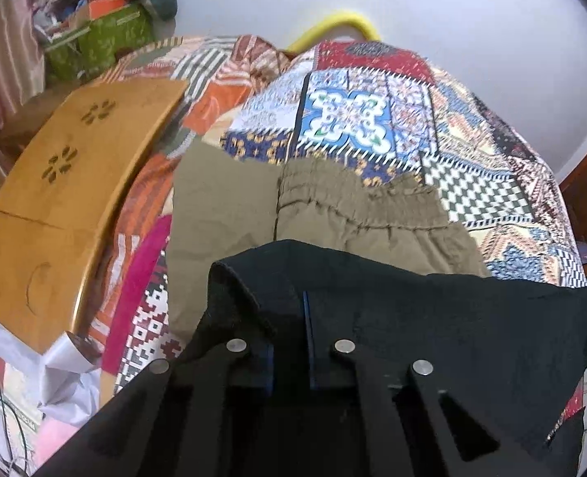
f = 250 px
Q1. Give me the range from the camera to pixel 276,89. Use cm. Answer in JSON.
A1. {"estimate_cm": 38.0}

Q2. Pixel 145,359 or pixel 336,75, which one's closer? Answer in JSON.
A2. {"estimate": "pixel 145,359"}

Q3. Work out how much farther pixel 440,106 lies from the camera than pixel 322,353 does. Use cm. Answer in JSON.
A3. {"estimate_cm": 26.7}

